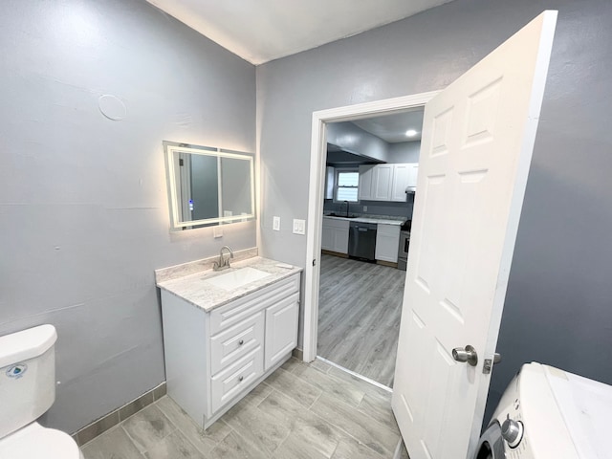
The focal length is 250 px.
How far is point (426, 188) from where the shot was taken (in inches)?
52.8

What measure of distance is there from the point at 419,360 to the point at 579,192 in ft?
3.56

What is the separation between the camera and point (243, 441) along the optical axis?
4.75 ft

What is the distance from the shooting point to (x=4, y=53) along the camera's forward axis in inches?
40.3

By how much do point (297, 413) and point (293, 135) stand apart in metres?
2.01

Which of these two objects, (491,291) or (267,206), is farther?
(267,206)

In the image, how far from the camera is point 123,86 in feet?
4.47

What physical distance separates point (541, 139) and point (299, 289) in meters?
1.75

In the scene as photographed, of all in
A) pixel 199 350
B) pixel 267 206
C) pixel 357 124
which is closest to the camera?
pixel 199 350

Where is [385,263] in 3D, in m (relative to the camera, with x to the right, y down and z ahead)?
(1.58, 0.67, 4.86)

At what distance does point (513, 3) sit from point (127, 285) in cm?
252

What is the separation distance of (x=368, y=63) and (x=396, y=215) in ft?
13.6

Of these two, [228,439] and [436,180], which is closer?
[436,180]

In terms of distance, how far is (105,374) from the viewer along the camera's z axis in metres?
1.44

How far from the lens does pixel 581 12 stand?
3.40ft

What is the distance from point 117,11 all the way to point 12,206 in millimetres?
1108

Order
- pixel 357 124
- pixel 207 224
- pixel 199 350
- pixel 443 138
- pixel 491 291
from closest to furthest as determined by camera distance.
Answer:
pixel 491 291
pixel 443 138
pixel 199 350
pixel 207 224
pixel 357 124

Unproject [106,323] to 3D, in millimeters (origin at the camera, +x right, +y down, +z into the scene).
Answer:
(-1151, 544, 1415)

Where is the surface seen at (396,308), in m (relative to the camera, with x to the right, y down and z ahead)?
(1.16, 1.02, 3.16)

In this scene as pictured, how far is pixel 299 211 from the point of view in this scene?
2.00 m

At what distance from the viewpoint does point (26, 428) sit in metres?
1.05

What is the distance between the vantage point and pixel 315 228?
195cm
